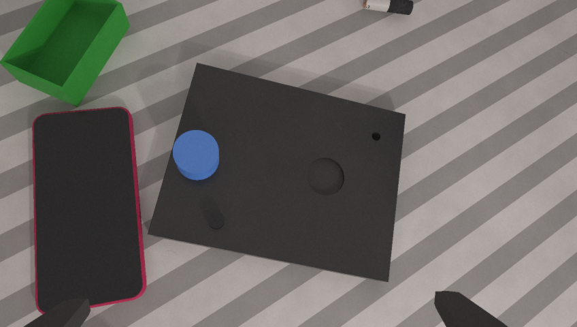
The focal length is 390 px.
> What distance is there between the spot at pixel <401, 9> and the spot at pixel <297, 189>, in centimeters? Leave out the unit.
22.4
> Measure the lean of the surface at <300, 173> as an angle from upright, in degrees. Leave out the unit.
90
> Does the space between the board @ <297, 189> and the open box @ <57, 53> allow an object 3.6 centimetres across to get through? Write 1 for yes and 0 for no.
1
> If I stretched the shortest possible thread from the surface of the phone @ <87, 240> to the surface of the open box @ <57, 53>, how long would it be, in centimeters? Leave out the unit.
0.6
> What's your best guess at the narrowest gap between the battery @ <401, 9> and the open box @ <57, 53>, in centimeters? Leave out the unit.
23.1
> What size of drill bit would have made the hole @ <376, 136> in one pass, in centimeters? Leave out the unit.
0.8
